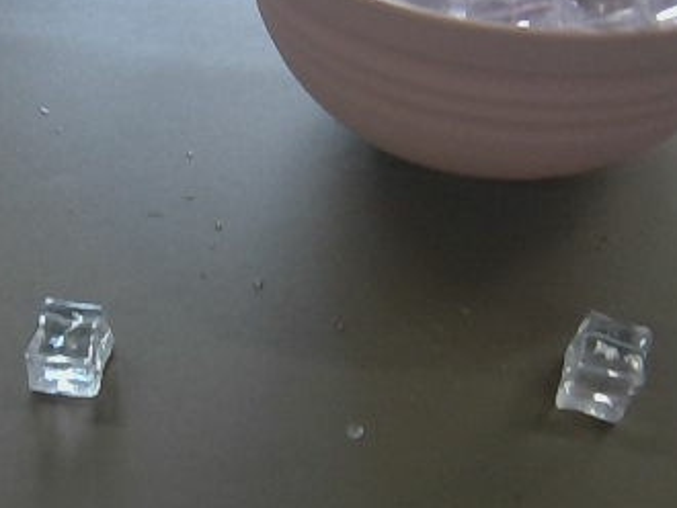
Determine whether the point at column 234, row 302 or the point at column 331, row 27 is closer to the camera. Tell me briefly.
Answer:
The point at column 331, row 27.
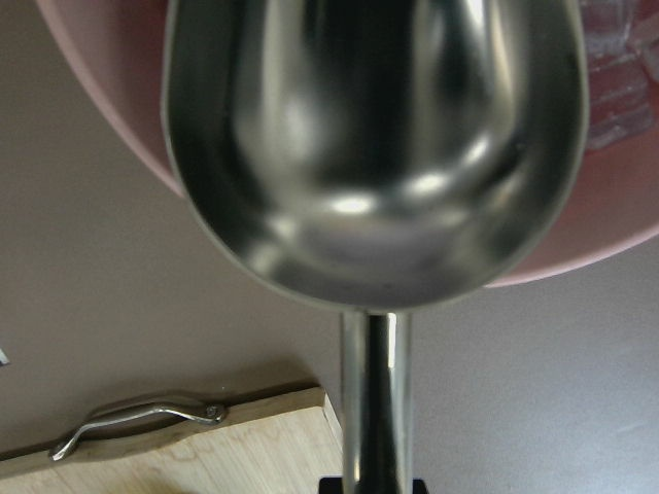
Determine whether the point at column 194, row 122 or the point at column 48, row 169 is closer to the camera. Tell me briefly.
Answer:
The point at column 194, row 122.
